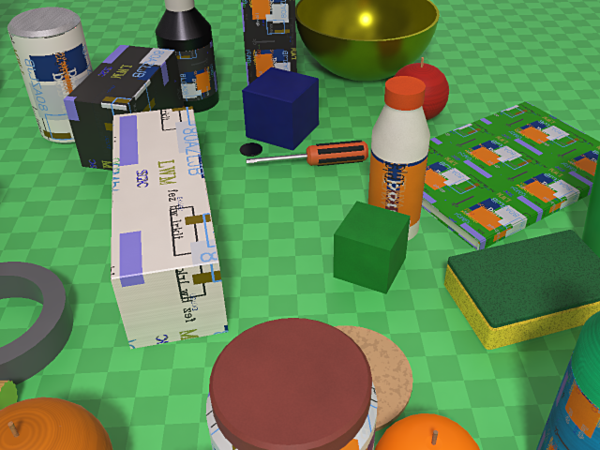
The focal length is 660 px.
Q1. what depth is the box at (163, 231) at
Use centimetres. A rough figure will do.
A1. 47cm

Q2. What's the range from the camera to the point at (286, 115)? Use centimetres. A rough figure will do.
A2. 65cm

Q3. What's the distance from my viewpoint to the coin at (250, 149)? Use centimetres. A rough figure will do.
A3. 67cm

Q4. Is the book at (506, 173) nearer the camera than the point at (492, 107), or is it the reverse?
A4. The book at (506, 173)

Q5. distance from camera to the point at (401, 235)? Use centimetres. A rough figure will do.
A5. 51cm

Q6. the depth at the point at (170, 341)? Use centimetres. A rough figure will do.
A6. 48cm

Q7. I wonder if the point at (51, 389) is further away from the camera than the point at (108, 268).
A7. No

